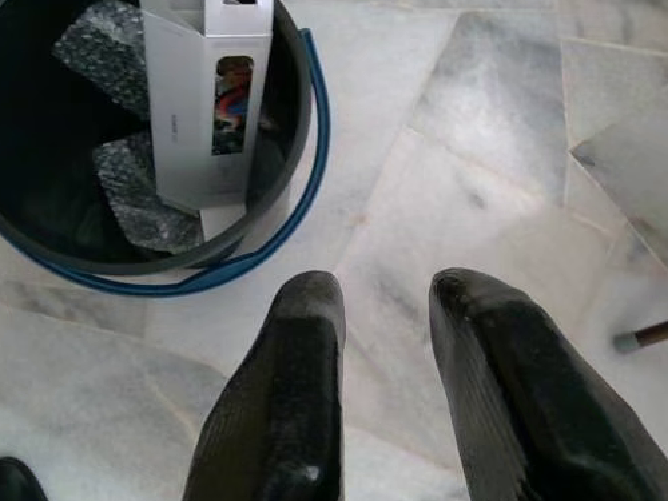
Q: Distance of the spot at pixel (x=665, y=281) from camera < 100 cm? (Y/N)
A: Y
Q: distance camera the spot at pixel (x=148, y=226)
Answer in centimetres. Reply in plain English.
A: From where the picture was taken, the spot at pixel (x=148, y=226) is about 66.7 cm away.
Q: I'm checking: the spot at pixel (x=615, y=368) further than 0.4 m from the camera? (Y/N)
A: Y
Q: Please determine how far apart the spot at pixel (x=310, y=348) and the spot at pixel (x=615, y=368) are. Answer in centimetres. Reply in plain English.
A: The vector from the spot at pixel (x=310, y=348) to the spot at pixel (x=615, y=368) has a length of 73.1 cm.
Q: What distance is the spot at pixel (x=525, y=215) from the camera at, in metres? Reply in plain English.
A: The spot at pixel (x=525, y=215) is at a depth of 0.719 m.
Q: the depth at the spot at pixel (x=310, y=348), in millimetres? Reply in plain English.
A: The spot at pixel (x=310, y=348) is at a depth of 68 mm.
